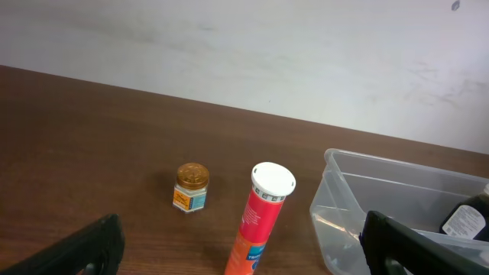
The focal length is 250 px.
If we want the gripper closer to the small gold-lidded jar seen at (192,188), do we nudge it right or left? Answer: left
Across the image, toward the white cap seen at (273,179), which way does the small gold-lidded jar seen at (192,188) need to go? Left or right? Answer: right
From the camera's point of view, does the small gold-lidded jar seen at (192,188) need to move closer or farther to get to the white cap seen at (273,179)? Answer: closer
